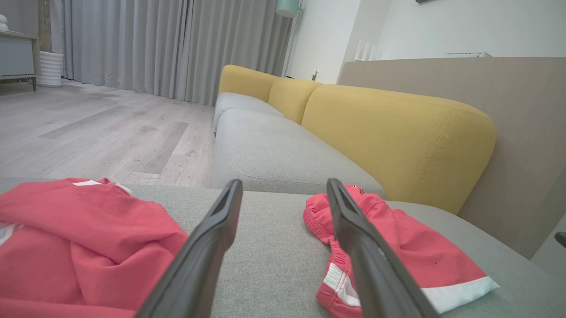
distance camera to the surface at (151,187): 35.8 centimetres.
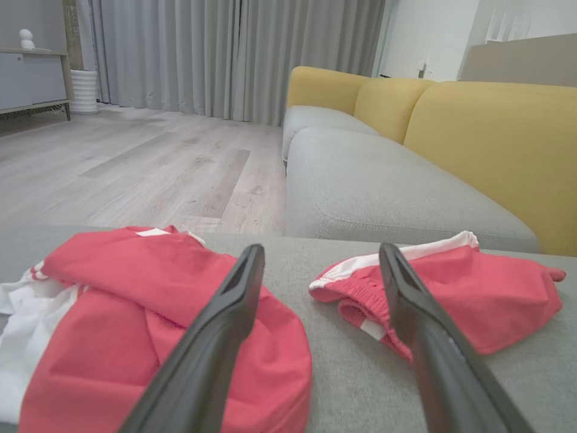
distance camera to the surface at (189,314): 16.7 centimetres.
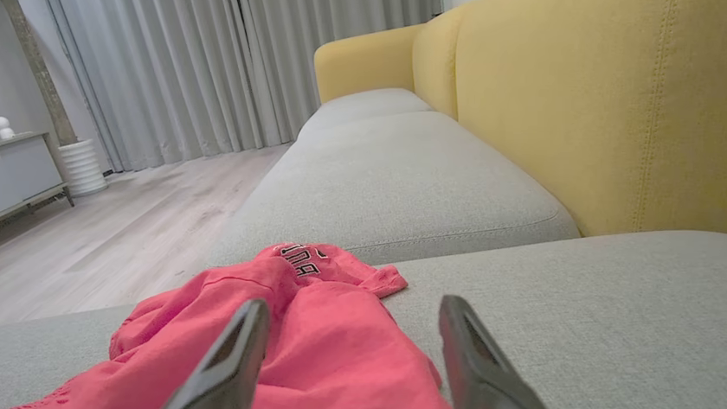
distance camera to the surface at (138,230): 200.6 centimetres.
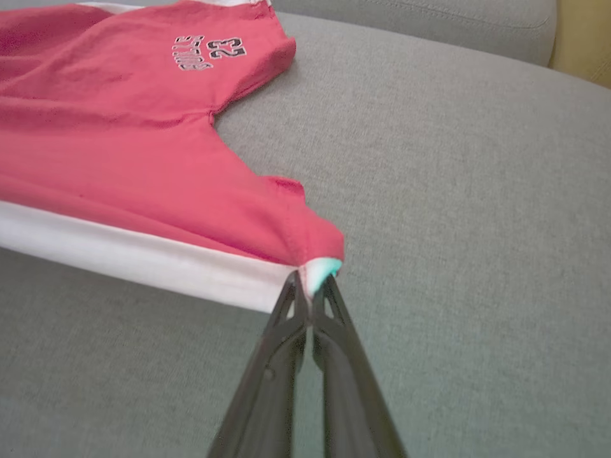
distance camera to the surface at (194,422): 15.9 centimetres.
